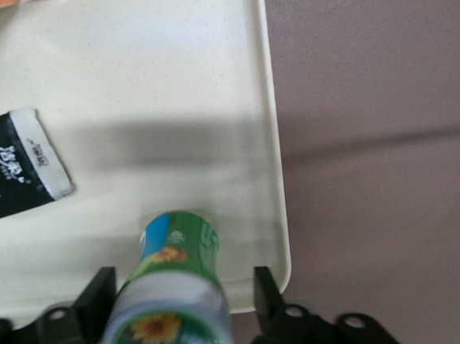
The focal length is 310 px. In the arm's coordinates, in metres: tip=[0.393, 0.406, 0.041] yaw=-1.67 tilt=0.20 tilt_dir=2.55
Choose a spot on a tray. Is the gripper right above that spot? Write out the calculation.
Tray: at (143, 72)
Going straight down, the gripper lands at: (187, 275)
Offset right in the picture ~ -0.029 m
Offset up in the picture ~ 0.098 m
Picture right, in the arm's axes = (cos(yaw), sin(yaw)) = (cos(-1.67), sin(-1.67)) = (-0.099, -0.995)
Picture up, in the arm's axes = (-sin(yaw), cos(yaw)) = (0.995, -0.099)
Move = offset right * picture right + offset up * picture up = -0.029 * (-0.099, -0.995) + 0.098 * (0.995, -0.099) = (0.100, 0.019) m
New position = tip + move = (0.393, 0.406) + (0.100, 0.019) = (0.493, 0.425) m
Length of the move = sqrt(0.100**2 + 0.019**2) = 0.102 m
Lined up (within 0.02 m)? 0.102 >= 0.02, so no
